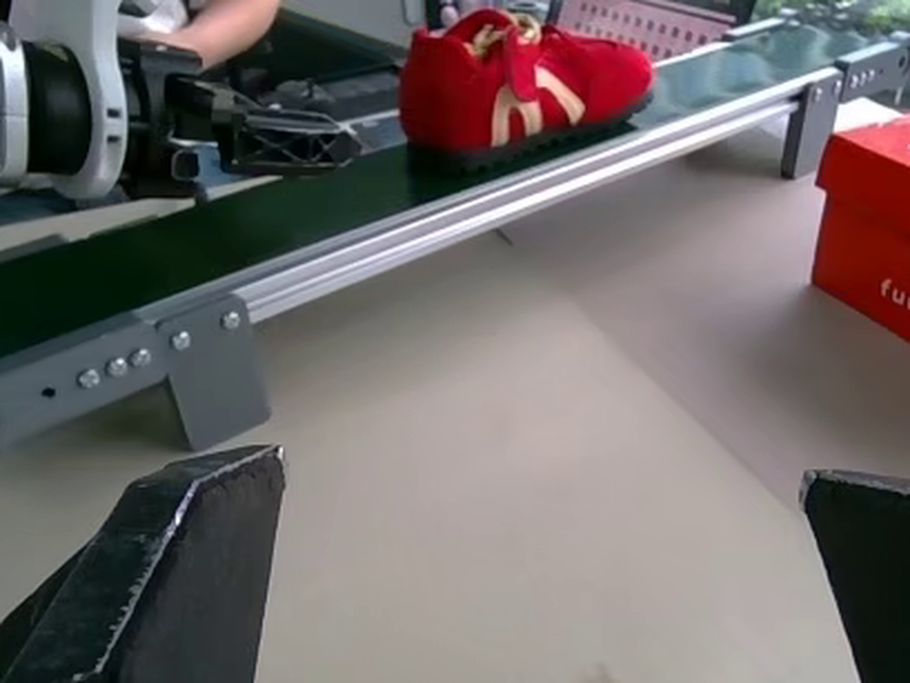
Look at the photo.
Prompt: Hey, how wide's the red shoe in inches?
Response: From the image, the width of the red shoe is estimated at 2.6 inches.

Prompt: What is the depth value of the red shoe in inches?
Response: In this image, the depth of the red shoe is roughly 16.9 inches.

